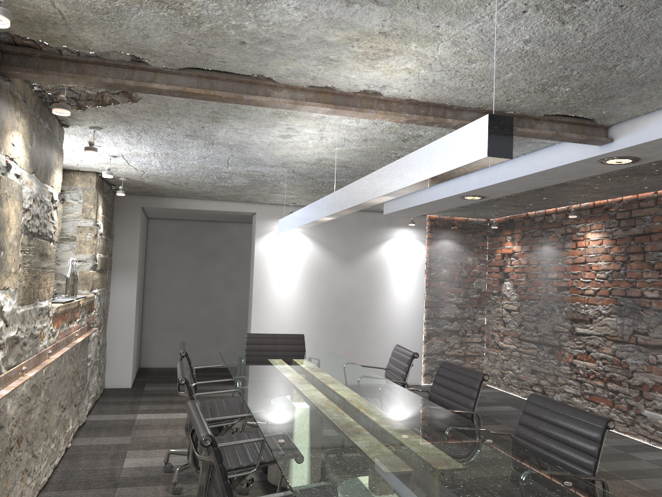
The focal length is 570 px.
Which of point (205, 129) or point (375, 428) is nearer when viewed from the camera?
point (375, 428)

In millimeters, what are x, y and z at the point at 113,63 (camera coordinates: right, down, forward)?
(-897, -761, 2363)

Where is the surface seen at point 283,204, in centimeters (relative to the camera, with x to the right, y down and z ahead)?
(-56, -53, 680)

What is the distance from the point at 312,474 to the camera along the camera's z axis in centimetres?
173

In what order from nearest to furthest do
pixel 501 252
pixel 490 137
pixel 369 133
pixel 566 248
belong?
pixel 490 137 < pixel 369 133 < pixel 566 248 < pixel 501 252

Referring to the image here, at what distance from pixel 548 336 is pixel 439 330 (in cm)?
208

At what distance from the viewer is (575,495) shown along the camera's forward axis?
1637mm

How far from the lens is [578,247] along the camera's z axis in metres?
4.52

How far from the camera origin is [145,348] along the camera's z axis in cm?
768

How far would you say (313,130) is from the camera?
10.9ft

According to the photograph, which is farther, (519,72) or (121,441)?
(121,441)

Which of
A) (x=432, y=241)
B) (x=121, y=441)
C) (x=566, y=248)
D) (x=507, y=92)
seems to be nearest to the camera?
(x=507, y=92)

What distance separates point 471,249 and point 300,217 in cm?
299

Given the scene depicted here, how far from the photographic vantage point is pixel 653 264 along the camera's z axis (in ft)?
12.5

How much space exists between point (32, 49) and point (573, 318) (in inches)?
160

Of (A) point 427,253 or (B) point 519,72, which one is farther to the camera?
(A) point 427,253

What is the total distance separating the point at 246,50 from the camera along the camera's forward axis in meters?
2.18

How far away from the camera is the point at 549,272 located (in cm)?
486

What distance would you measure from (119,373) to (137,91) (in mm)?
4612

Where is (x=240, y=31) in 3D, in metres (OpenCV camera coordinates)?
(-0.32, -0.76, 2.01)

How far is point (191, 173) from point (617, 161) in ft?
10.8

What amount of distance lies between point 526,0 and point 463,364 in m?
4.99

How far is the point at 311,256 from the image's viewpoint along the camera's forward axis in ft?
22.7
